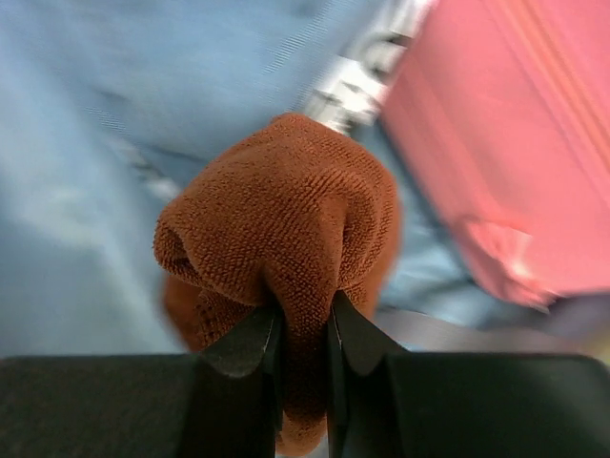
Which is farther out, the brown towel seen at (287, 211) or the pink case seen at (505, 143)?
The pink case
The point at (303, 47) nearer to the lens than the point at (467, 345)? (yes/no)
Yes
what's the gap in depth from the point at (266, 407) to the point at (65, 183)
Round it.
0.16 m
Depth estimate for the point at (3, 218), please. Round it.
0.22 m
